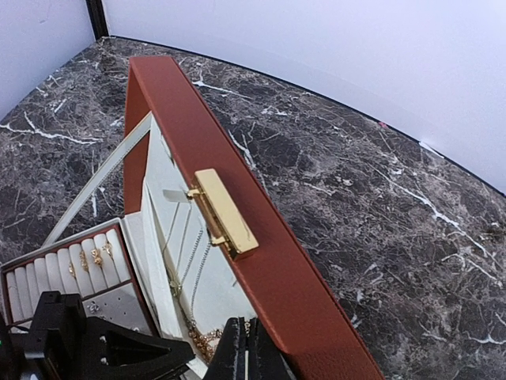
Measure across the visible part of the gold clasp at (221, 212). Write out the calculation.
True size ≈ 1.1 cm
Edge pixels: (206, 221), (235, 204)
Apparent size = √((235 - 206)² + (221 - 204)²) = 34 px
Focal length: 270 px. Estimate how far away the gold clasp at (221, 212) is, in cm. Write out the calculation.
Depth = focal length · true size / apparent size = 270 · 1.1 / 34 = 8.7 cm
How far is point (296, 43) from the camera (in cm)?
44.4
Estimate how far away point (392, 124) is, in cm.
47.9
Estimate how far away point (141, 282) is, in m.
0.223
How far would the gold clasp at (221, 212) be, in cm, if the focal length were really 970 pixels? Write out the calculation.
Depth = focal length · true size / apparent size = 970 · 1.1 / 34 = 31.4 cm
